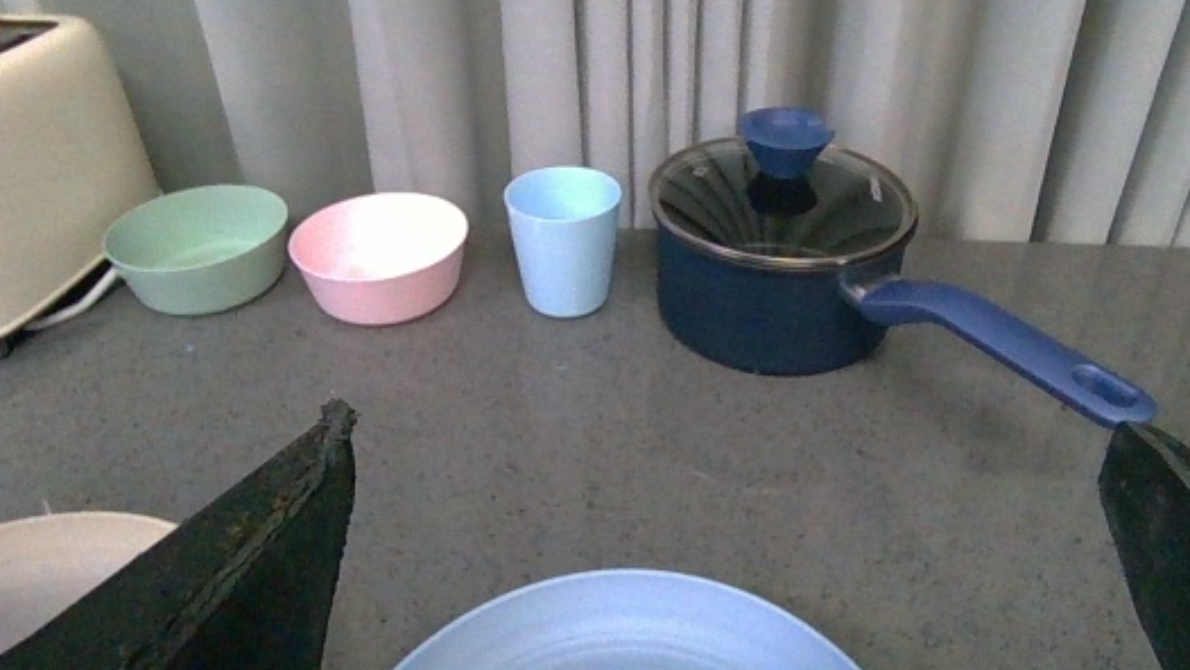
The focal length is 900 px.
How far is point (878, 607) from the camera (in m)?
0.407
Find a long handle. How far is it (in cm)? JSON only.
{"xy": [1041, 358], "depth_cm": 40.5}
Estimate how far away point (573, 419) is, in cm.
51.4
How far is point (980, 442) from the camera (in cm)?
50.1
